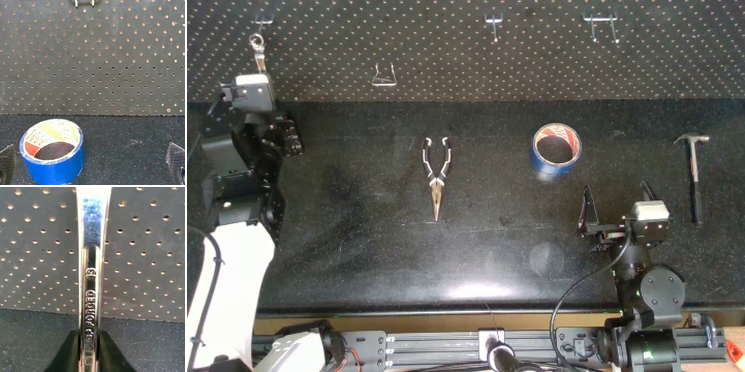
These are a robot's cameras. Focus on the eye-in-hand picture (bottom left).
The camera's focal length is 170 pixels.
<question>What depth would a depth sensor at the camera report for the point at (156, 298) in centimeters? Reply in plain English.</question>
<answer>The distance between the lens and the point at (156, 298) is 22.9 centimeters.</answer>
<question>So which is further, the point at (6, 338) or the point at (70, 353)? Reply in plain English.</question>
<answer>For the point at (6, 338) versus the point at (70, 353), the deeper object is the point at (6, 338).</answer>
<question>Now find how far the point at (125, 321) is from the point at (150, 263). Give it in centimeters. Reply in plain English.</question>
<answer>The direct distance between the point at (150, 263) and the point at (125, 321) works out to 12.0 centimeters.</answer>
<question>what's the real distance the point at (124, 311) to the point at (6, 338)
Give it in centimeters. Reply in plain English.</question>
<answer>The vector from the point at (124, 311) to the point at (6, 338) has a length of 19.7 centimeters.</answer>
